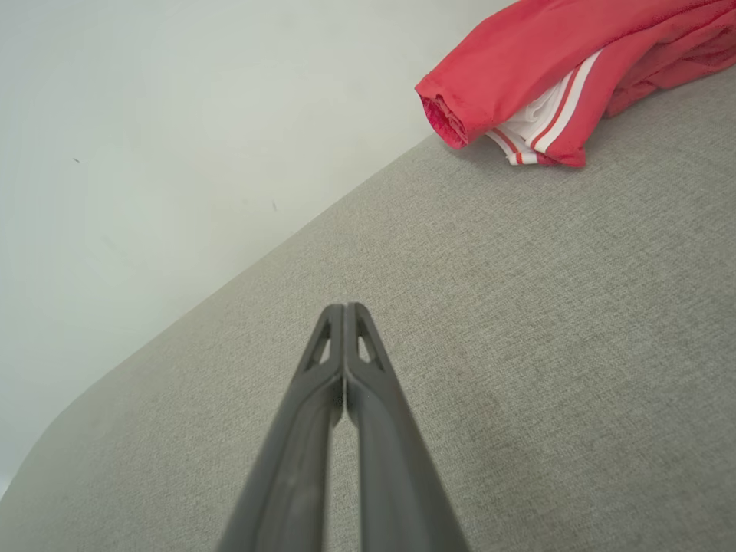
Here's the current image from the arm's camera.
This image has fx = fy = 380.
- I need the actual distance from the spot at pixel <462, 95> to the spot at pixel <11, 418>, not the on-screen one.
- 116.4 cm
- what depth is the spot at pixel <528, 388> at
- 17.0 cm
- How far back from the lens is the spot at pixel <648, 146>?
- 22.9 cm
- Check whether the spot at pixel <412, 261> lies at a greater depth than the spot at pixel <37, 391>. Reply YES or NO.
- NO
- What distance separates the spot at pixel <140, 517> from the camera?
- 25.4 cm
